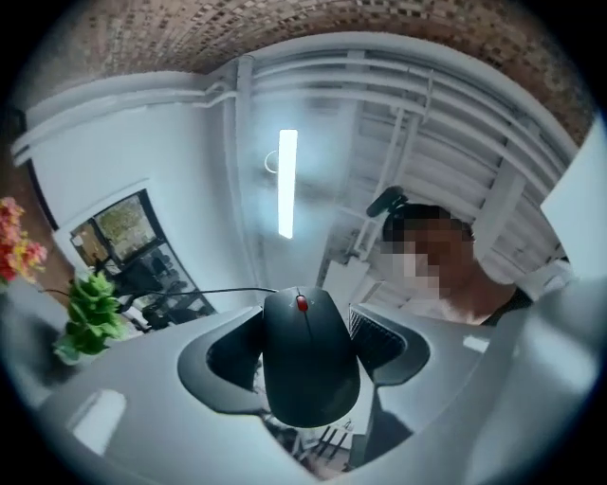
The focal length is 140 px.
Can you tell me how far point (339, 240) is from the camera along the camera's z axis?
7.066 feet

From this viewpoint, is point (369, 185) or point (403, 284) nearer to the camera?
point (369, 185)

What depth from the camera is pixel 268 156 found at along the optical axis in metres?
2.01

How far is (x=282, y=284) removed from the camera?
381.7 centimetres

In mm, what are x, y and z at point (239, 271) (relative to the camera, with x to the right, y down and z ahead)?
(-1786, 842, 3739)

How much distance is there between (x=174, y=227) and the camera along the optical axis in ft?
5.89

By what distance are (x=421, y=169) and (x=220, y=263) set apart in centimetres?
387.7

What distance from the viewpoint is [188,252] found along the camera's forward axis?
2.20m

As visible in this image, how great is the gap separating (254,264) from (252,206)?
1.40m

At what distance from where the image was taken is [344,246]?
2157mm

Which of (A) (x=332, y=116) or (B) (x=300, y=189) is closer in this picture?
(A) (x=332, y=116)

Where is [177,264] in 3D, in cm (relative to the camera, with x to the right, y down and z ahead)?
(-234.0, 44.0, 214.6)

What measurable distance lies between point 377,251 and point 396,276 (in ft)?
1.75

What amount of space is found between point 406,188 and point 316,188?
1125 millimetres

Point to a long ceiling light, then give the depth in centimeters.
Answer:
(286, 180), 137.7 centimeters

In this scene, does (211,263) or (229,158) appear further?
(211,263)

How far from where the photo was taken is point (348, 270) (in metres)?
1.97

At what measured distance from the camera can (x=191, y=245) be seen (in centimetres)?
220.6
